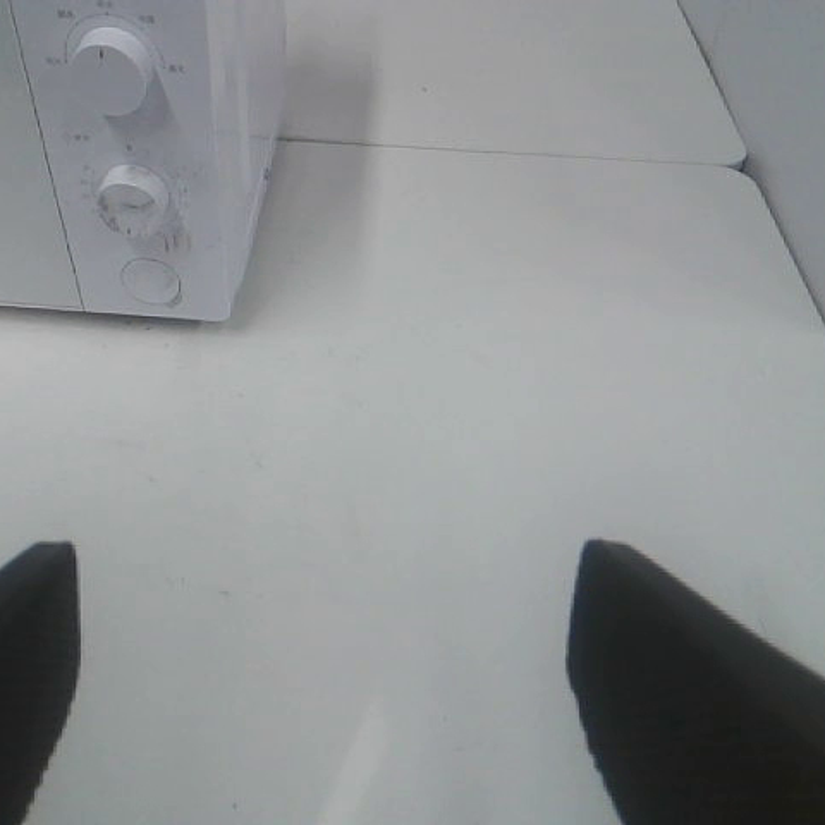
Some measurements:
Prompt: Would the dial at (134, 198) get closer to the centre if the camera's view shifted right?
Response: No.

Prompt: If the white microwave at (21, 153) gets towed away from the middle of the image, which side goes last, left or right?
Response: Right.

